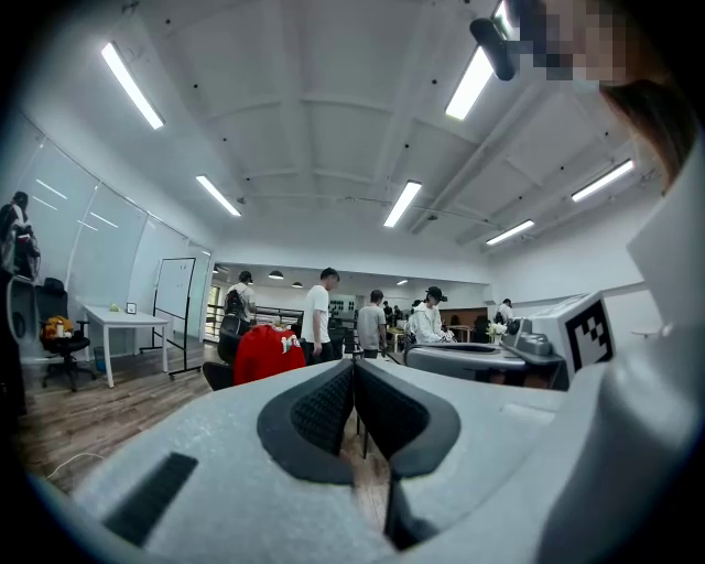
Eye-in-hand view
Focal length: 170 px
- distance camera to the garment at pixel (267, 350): 0.44m
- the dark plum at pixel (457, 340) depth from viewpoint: Not in frame
